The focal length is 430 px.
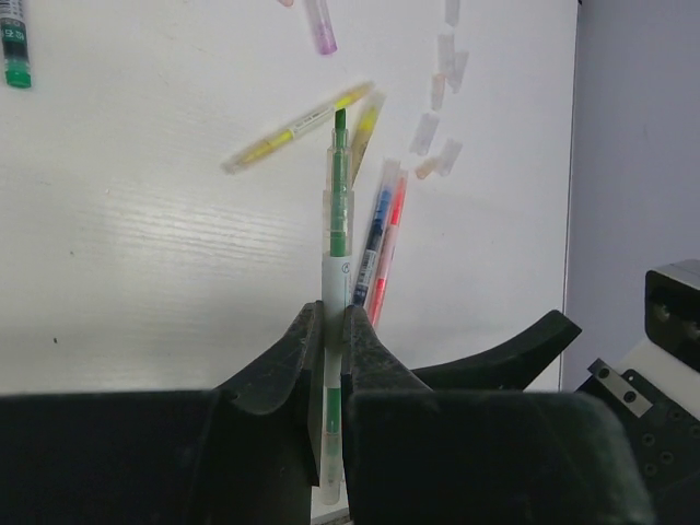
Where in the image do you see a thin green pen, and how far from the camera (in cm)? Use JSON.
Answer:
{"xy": [337, 219], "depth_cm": 13.7}

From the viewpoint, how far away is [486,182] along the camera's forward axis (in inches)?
18.59

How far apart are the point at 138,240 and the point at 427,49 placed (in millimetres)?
317

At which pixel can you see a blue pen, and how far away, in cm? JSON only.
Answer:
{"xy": [372, 246], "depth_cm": 35.1}

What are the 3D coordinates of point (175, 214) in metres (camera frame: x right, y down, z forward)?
(-0.105, -0.032, 0.253)

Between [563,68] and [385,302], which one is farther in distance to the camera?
[563,68]

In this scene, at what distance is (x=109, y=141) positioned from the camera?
0.229 m

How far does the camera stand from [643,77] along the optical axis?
620mm

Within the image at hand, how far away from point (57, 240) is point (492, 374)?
240 millimetres

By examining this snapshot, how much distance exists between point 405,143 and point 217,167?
0.183m

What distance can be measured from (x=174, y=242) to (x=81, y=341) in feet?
0.236

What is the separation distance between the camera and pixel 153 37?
24.3 cm

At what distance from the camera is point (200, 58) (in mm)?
262

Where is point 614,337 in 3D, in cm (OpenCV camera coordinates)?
(38.0, 10.0, 61.7)

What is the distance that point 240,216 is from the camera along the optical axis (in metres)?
0.280

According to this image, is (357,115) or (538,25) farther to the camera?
(538,25)

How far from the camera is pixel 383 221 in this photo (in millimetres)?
360

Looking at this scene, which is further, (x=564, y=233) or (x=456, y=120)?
(x=564, y=233)

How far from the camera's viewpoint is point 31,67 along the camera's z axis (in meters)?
0.206
